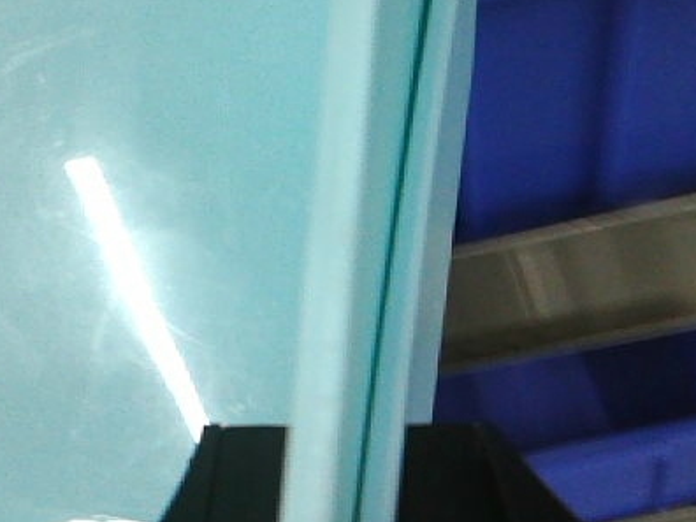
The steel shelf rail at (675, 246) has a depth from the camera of 45 cm.
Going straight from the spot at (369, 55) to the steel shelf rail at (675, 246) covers 40 cm.
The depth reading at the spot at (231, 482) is 9 cm.
